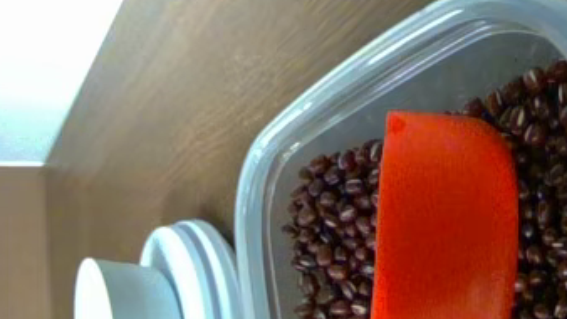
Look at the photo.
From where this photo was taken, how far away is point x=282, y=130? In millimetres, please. 193 millimetres
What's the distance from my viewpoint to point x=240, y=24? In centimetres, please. 40 centimetres
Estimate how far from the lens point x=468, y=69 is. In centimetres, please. 14 centimetres
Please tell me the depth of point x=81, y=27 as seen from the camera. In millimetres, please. 721 millimetres
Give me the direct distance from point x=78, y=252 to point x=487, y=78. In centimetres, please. 85 centimetres
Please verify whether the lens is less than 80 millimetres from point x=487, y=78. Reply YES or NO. NO
